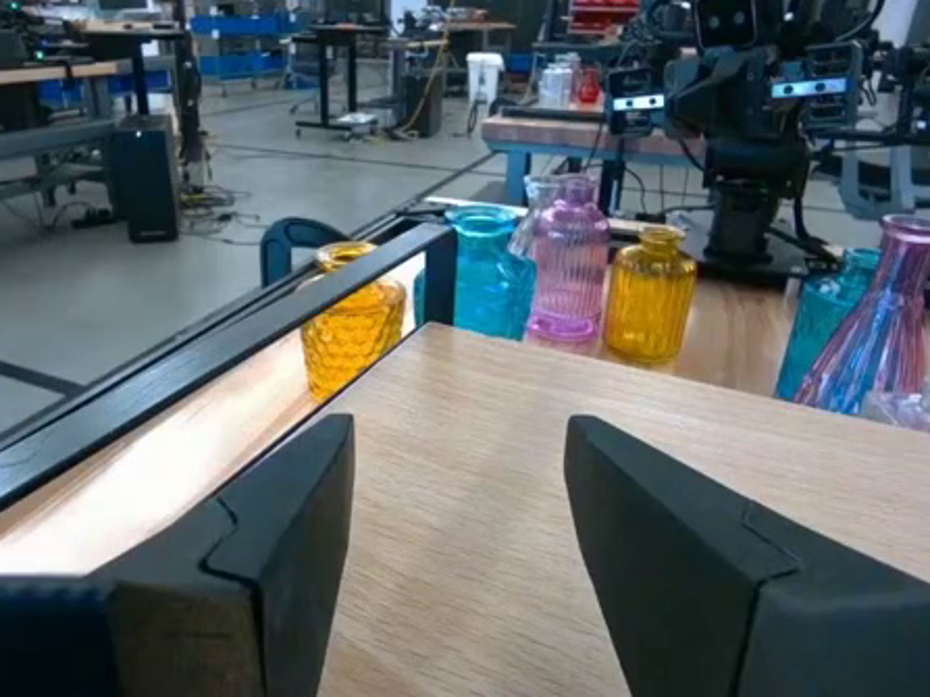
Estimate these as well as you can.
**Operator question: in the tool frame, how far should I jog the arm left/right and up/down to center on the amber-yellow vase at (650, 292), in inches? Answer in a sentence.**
In the tool frame, pointing the fingers straight at the amber-yellow vase at (650, 292) calls for a shift of 6.7 inches right and 3.6 inches down.

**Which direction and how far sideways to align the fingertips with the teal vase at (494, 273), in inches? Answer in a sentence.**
The side offset from the fingertips to the teal vase at (494, 273) works out to 1.7 inches right.

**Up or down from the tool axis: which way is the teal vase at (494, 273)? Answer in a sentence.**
In the gripper's frame, the vertical direction toward the teal vase at (494, 273) is down.

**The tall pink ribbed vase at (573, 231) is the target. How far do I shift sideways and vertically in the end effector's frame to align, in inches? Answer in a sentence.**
To center the tall pink ribbed vase at (573, 231) on the tool axis, the gripper moves 4.7 inches right and 2.1 inches down.

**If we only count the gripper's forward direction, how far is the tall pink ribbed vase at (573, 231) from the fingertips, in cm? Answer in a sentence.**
For the fingertips to be even with the tall pink ribbed vase at (573, 231), the arm must advance 42.8 centimeters.

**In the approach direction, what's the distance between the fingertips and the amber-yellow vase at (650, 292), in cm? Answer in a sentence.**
In the gripper's forward direction, the gap from the tips to the amber-yellow vase at (650, 292) measures 38.8 centimeters.

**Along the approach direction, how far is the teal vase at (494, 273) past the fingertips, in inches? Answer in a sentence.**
The gripper's remaining advance to be level with the teal vase at (494, 273) is 12.1 inches.

